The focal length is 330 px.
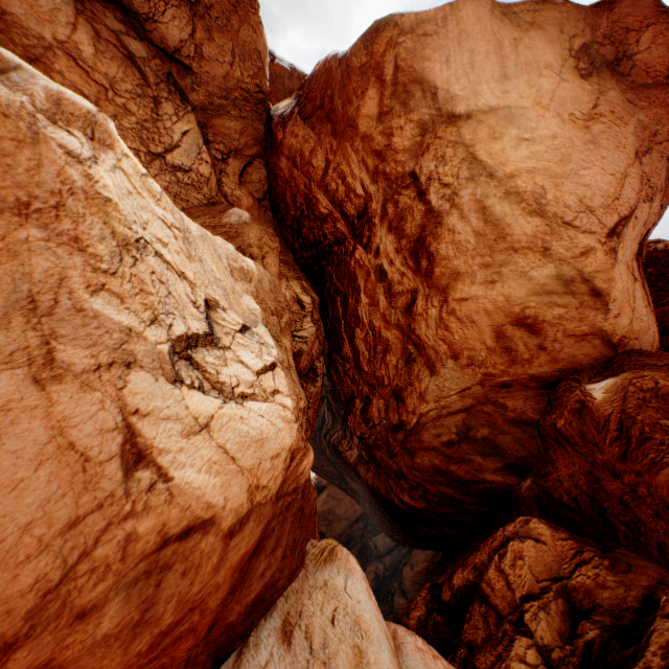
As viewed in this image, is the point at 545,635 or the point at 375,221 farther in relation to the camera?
the point at 375,221

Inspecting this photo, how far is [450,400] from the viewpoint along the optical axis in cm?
1362

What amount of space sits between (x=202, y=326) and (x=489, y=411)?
11.5 m

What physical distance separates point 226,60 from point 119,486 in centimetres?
2142

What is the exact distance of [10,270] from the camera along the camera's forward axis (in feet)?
12.6

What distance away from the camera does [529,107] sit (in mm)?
11336

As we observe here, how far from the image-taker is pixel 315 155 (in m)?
16.5

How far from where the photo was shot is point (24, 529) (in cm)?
352

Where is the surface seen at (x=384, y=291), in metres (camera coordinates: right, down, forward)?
(2.20, -1.92, 14.79)

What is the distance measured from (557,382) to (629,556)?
567 cm

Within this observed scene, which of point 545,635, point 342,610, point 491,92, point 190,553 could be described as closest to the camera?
point 190,553

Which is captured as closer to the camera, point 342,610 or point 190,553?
point 190,553

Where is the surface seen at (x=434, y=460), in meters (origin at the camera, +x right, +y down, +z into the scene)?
(4.24, 5.35, 14.20)

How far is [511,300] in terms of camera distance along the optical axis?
11.8m

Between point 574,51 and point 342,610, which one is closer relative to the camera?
point 342,610

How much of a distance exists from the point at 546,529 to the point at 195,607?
34.6ft

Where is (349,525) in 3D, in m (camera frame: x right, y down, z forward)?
(1.32, 16.66, 29.22)

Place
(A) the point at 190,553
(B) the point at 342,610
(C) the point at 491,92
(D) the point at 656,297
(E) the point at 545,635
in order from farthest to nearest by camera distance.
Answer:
(D) the point at 656,297
(C) the point at 491,92
(E) the point at 545,635
(B) the point at 342,610
(A) the point at 190,553

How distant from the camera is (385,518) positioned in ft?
63.6

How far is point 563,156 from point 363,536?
28104mm

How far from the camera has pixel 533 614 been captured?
8320 mm

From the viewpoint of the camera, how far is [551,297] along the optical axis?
11672 mm

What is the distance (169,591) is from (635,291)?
57.9 feet
